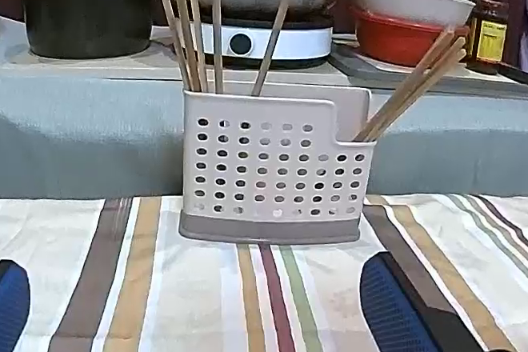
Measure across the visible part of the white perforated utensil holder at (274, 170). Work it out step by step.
True size ≈ 17.9 cm
Edges: (184, 161), (369, 167)
Size in pixels = √((369 - 184)² + (167 - 161)²) = 185 px
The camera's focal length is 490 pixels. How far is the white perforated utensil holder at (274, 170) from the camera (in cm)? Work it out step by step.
Depth = focal length · true size / size in pixels = 490 · 17.9 / 185 = 47.4 cm
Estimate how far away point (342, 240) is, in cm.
47.4
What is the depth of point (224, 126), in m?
0.443
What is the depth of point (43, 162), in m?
0.617
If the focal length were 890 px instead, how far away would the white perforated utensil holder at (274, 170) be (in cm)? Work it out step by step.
Depth = focal length · true size / size in pixels = 890 · 17.9 / 185 = 86.1 cm
